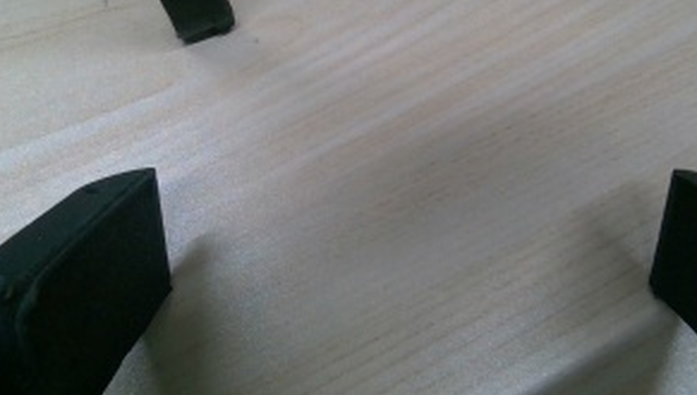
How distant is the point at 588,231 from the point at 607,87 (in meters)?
0.039

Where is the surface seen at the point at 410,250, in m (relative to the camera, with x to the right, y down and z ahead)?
(0.013, 0.011, 0.110)

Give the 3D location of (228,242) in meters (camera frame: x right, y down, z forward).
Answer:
(-0.025, 0.010, 0.112)

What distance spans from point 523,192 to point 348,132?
0.137 feet

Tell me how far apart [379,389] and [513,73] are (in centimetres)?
8.0

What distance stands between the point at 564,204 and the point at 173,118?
0.092 metres

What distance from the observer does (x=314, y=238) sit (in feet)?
0.367

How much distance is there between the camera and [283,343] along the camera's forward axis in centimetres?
10.4

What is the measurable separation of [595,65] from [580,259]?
5.2 centimetres

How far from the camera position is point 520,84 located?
0.125 m

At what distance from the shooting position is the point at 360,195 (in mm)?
116

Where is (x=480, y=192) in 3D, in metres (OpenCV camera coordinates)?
(0.029, -0.001, 0.115)

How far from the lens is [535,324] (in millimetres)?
104

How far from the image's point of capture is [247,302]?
10.7cm

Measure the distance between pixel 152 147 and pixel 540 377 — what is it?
0.312 ft

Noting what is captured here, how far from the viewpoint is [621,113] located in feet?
0.404

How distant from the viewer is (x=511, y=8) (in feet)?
0.442

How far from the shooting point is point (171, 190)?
0.114m
